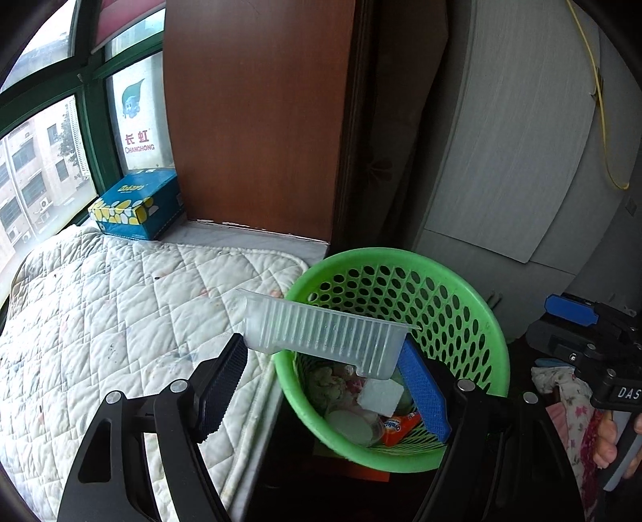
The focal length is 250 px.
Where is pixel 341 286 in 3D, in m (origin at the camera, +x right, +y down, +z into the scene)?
(0.028, 0.017, 0.329)

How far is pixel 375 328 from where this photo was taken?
10.5cm

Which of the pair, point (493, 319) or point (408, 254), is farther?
point (408, 254)

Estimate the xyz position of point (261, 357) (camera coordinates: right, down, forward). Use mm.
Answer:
(-66, 95, 264)

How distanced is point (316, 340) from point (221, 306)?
24.2 centimetres

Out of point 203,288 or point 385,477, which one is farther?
point 385,477

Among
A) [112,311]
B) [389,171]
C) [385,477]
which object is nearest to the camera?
[112,311]

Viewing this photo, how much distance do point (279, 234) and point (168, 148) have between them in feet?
2.46

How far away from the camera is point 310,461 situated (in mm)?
341

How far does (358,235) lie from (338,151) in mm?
497

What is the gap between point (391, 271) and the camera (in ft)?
1.10

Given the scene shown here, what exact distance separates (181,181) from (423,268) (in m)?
0.44

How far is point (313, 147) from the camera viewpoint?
0.30m

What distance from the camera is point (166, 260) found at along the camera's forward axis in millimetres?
361

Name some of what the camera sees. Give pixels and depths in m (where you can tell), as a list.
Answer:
- clear ribbed plastic tray (321, 335)
- round green perforated plastic wastebasket (454, 305): 0.310 m
- brown wooden panel (257, 113): 0.280 m
- green-framed window (92, 105)
- white quilted mattress (100, 305)

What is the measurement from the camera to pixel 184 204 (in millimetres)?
423

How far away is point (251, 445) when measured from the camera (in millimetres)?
196

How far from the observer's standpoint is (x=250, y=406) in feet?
0.74
